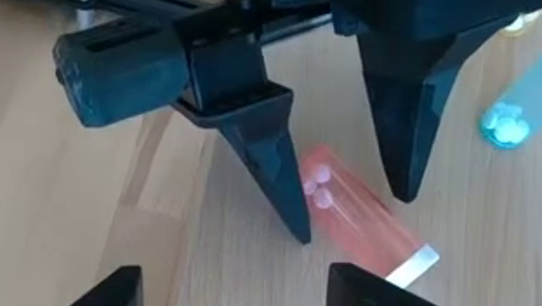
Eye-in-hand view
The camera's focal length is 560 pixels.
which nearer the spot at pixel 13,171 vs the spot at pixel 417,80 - the spot at pixel 417,80
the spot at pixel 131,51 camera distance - 159 mm
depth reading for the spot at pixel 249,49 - 180 mm
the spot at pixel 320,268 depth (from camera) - 223 mm
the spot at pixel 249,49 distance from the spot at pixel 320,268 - 93 mm
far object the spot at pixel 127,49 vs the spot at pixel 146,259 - the spot at pixel 146,259
